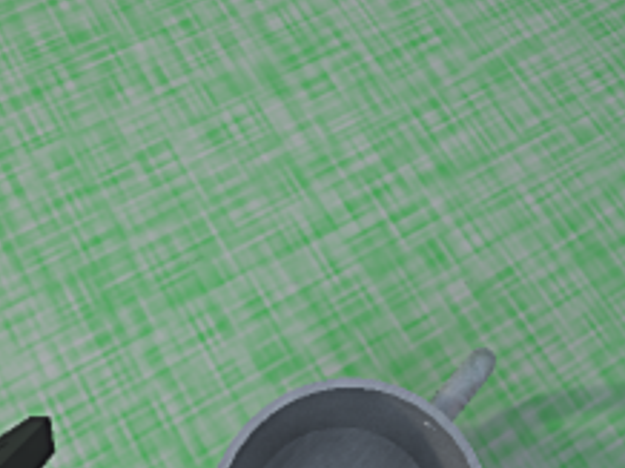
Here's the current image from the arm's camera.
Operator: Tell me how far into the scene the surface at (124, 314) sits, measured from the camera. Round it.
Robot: Around 0.31 m.
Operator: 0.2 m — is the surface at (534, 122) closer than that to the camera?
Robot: No.
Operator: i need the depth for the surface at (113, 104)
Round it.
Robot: Around 0.35 m.
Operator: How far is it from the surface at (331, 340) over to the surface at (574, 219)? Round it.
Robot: Around 0.13 m.
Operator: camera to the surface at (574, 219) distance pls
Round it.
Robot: Around 0.33 m.
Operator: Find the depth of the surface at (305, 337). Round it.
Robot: Around 0.31 m.
